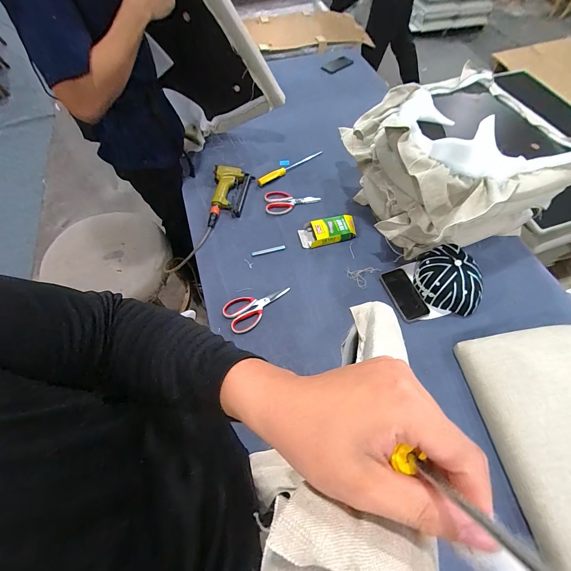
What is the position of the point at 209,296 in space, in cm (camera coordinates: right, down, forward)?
(-21.1, 3.2, 86.0)

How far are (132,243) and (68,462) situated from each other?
3.756 feet

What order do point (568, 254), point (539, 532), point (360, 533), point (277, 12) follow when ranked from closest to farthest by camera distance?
1. point (360, 533)
2. point (539, 532)
3. point (568, 254)
4. point (277, 12)

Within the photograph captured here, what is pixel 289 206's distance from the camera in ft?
3.37

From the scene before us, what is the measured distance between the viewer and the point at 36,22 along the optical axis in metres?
0.76

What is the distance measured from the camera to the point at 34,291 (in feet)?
0.96

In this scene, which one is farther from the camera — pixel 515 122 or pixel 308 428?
pixel 515 122

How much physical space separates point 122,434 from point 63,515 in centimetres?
7.4

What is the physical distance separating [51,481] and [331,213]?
94.2 centimetres

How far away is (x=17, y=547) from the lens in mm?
173

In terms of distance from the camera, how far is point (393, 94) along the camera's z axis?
74.4 cm

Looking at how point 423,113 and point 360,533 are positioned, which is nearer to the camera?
point 360,533

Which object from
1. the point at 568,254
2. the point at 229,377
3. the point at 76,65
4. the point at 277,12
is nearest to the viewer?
the point at 229,377

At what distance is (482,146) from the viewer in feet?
2.06

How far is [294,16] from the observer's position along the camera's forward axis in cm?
176.1

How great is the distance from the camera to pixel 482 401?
0.64 meters

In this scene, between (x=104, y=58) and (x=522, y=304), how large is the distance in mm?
1246

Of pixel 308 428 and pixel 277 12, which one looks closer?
pixel 308 428

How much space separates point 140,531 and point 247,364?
168 millimetres

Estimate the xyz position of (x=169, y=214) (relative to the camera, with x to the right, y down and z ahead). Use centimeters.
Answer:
(-47.2, -29.3, 126.9)

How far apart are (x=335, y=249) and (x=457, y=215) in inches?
14.64

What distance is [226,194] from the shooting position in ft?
3.48

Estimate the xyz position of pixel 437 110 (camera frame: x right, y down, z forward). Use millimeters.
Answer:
(378, -432, 714)
